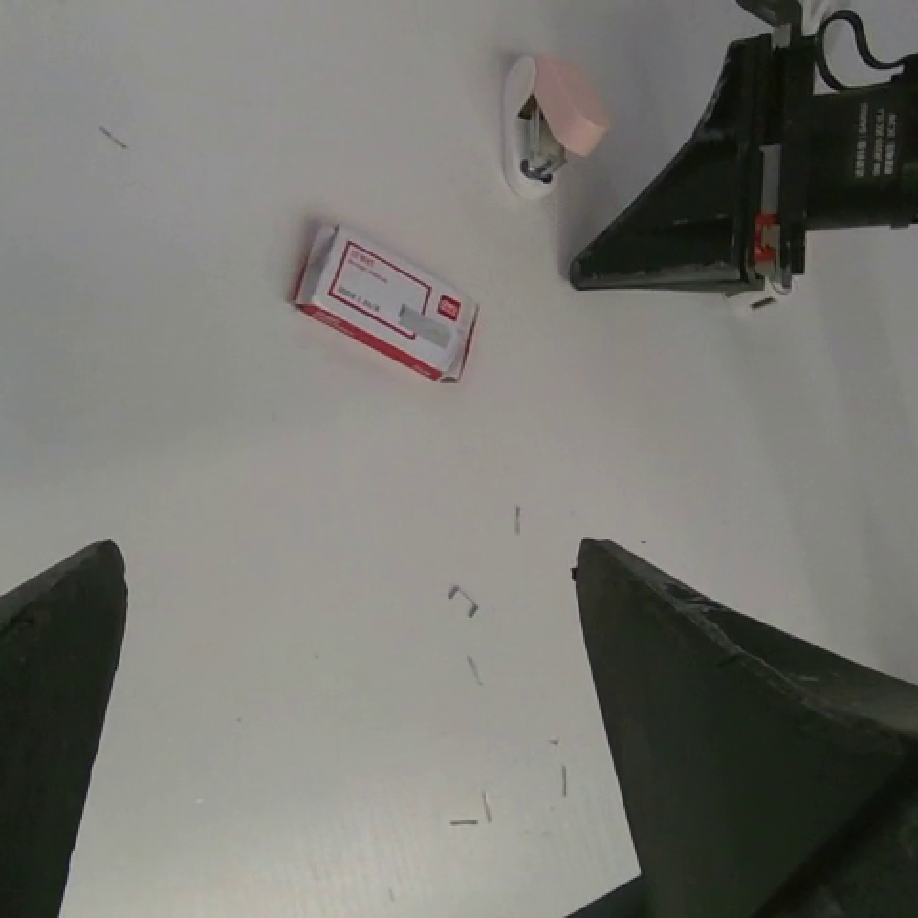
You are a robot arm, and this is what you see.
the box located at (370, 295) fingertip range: 8.3 inches
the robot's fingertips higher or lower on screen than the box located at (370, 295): lower
